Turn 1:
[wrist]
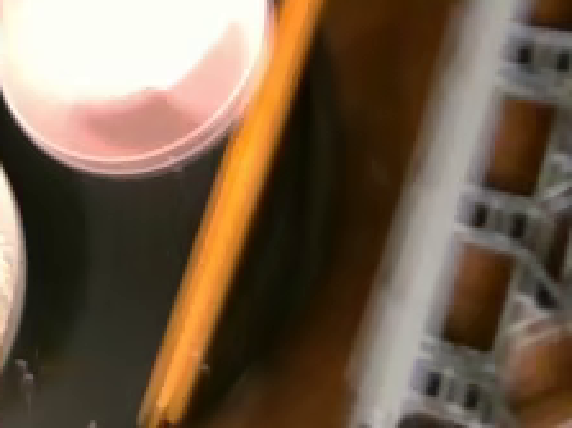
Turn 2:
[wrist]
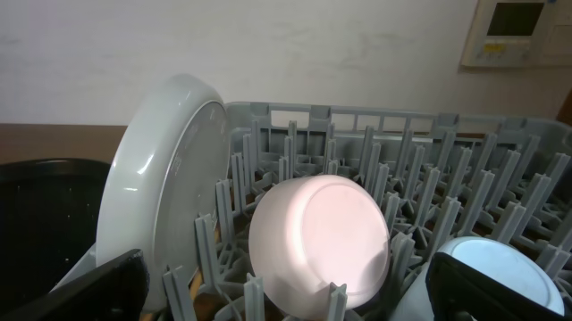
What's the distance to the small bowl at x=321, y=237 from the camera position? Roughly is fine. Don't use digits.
twenty-two centimetres
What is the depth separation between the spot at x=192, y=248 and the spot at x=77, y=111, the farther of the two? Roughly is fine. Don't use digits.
thirty-nine centimetres
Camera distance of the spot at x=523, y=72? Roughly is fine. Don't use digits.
sixty-two centimetres
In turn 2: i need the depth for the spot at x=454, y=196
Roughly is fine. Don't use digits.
forty centimetres
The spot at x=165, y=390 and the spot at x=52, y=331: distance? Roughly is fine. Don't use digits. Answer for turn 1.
six centimetres
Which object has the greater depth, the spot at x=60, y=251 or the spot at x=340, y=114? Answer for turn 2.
the spot at x=340, y=114
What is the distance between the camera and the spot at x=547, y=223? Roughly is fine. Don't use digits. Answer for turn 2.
thirty-seven centimetres
